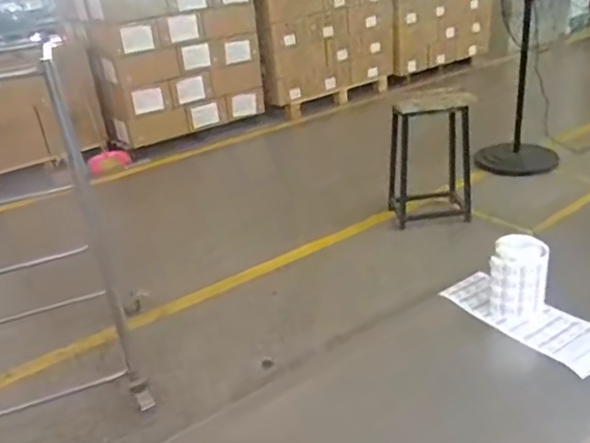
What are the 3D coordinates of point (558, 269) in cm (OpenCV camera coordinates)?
(67.1, 12.3, 142.1)

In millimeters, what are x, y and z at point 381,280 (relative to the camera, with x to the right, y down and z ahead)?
(364, 249, 2348)

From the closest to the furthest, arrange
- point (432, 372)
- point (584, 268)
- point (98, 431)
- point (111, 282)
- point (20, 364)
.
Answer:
point (432, 372) < point (584, 268) < point (98, 431) < point (20, 364) < point (111, 282)

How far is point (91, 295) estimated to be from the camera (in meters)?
2.140

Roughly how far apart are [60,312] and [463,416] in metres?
1.655

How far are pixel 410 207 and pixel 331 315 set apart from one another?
0.765 meters

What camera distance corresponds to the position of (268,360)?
2080 mm

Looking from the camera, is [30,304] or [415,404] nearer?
[415,404]

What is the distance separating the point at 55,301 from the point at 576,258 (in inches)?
68.86

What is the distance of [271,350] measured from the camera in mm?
2196

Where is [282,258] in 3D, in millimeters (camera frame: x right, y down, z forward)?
(-54, 162, 2406)

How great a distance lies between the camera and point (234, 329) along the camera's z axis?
219.3cm

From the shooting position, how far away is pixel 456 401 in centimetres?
90.4

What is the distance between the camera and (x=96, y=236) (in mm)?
2243

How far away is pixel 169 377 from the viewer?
2067mm

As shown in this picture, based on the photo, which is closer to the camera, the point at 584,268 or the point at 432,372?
the point at 432,372

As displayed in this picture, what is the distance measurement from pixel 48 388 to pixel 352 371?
140.1 centimetres

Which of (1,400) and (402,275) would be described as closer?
(1,400)

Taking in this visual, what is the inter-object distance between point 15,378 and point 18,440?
253 mm

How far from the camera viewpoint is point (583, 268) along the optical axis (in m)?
1.356

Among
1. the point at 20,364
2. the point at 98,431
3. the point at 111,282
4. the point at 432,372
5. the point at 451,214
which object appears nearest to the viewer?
the point at 432,372

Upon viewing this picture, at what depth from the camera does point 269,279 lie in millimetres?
2251

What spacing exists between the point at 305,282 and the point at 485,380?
1437 millimetres
